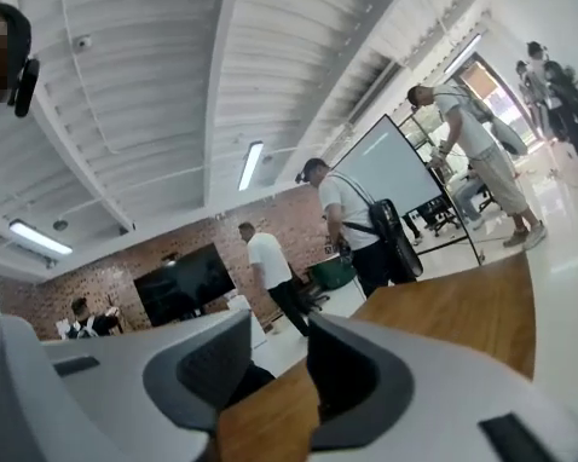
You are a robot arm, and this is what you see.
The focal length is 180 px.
Do you think pixel 285,196 or pixel 337,194 is closer to the camera?

pixel 337,194

Depth estimate for pixel 134,93, please. [feet] Just the number.

3.4

What depth does the camera see pixel 243,173 at in feet? Just the number.

8.7

I want to know how far pixel 168,290 is from the camera. [feet] Just the number.

6.7

If you stretched a string from pixel 134,93 straight to pixel 337,194, how long would it be in feet? Just the number.

6.4

What's the range from the camera to pixel 325,116 in feet? Just the number.

10.0

Camera distance of pixel 198,130 in feet? Just the number.

6.3

